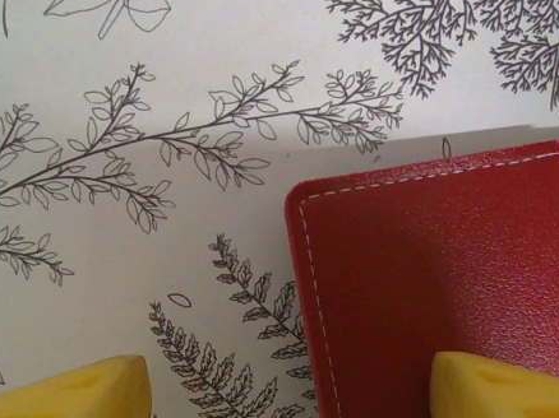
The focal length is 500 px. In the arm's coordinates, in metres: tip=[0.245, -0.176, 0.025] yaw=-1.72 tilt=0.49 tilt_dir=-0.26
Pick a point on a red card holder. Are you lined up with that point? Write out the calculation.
Red card holder: pixel (458, 254)
Spot straight below the gripper: (288, 356)
Gap right in the picture ≈ 0.033 m
Gap up in the picture ≈ 0.022 m
Picture right, in the arm's axes = (cos(yaw), sin(yaw)) = (cos(-1.72), sin(-1.72)) = (-0.149, -0.989)
Picture up, in the arm's axes = (-sin(yaw), cos(yaw)) = (0.989, -0.149)
Move = gap right · picture right + gap up · picture up = 0.033 · (-0.149, -0.989) + 0.022 · (0.989, -0.149) = (0.017, -0.036) m
New position = tip + move = (0.245, -0.176) + (0.017, -0.036) = (0.262, -0.212) m
Distance to move = √(0.017² + (-0.036)²) = 0.040 m
Lined up (within 0.02 m)? 0.040 ≥ 0.02, so no
